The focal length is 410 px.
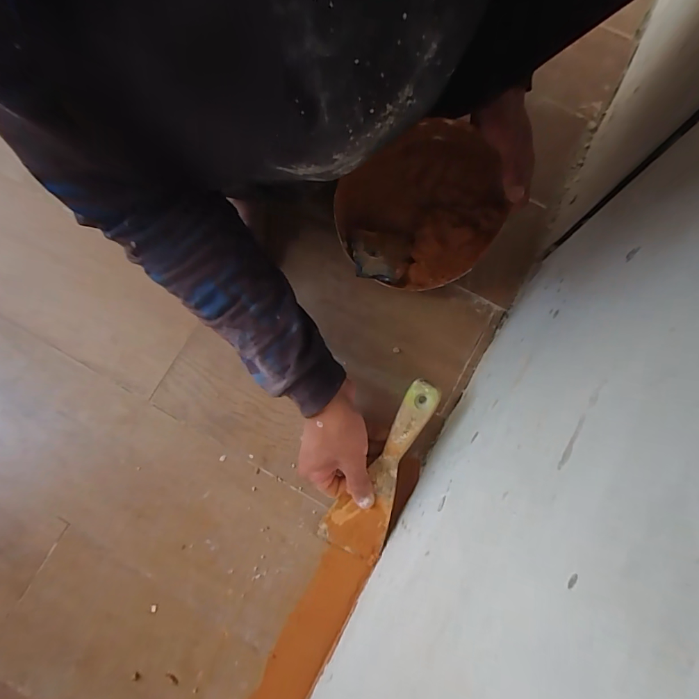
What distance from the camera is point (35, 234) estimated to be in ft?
1.711

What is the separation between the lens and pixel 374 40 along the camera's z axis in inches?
4.48

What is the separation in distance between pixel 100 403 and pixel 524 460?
454mm

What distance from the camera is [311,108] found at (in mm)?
131

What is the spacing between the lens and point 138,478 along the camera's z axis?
1.471 feet

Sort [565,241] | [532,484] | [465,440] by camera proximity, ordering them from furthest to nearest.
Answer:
[565,241] → [465,440] → [532,484]

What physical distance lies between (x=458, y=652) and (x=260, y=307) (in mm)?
265

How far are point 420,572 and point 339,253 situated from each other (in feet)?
1.168

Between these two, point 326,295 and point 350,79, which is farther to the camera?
point 326,295

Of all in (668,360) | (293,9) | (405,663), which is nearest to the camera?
(293,9)

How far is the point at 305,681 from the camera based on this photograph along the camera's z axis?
0.407 meters

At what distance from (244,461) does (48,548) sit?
223mm

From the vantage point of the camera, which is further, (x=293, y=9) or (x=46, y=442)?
(x=46, y=442)

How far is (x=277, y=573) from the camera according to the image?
430mm

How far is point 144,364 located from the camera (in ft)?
1.566

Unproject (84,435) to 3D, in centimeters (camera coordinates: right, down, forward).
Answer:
(-30.0, 9.7, 46.0)

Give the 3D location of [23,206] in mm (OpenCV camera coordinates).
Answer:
(-423, -186, 527)

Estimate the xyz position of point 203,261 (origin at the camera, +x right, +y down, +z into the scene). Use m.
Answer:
(-0.114, -0.069, 0.317)

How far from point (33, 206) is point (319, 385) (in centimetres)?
47.2

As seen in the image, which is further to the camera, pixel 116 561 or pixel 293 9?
pixel 116 561

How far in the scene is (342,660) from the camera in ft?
1.219

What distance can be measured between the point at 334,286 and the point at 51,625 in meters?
0.472

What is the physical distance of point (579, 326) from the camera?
10.36 inches
